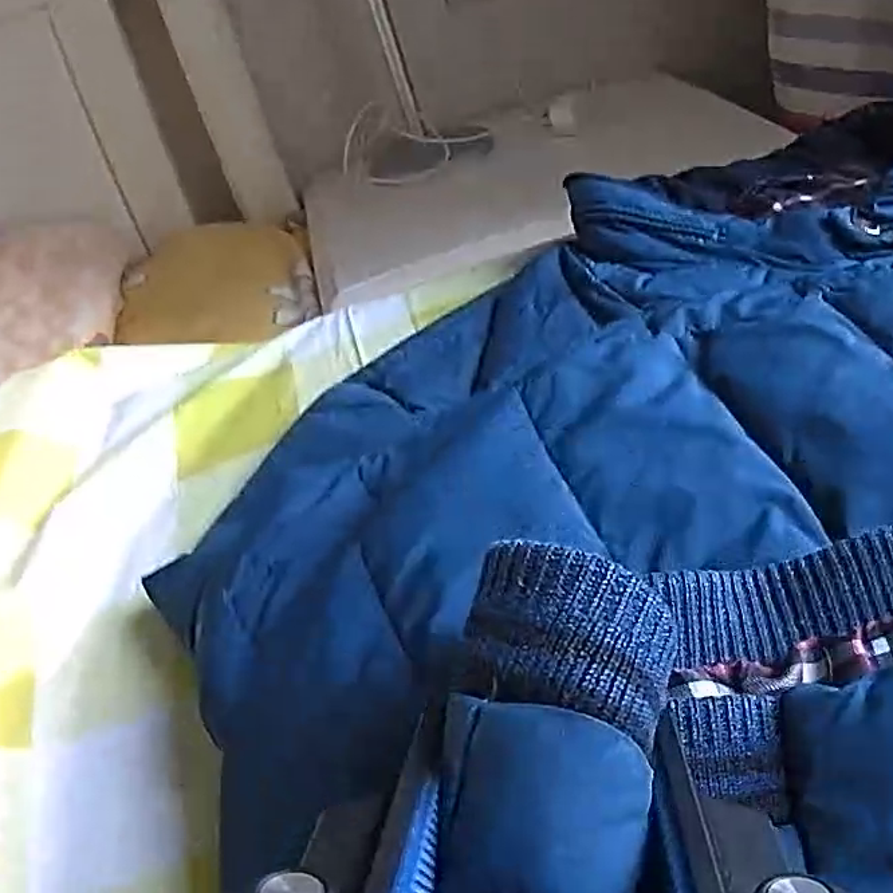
The distance between the lens and the white nightstand near [502, 205] is 0.76 meters.
For the ribbed knit cuff near [561, 628], the width is 0.03 meters.
From the camera's viewpoint, the farther of the ribbed knit cuff near [561, 628] and the blue puffer jacket is the blue puffer jacket.
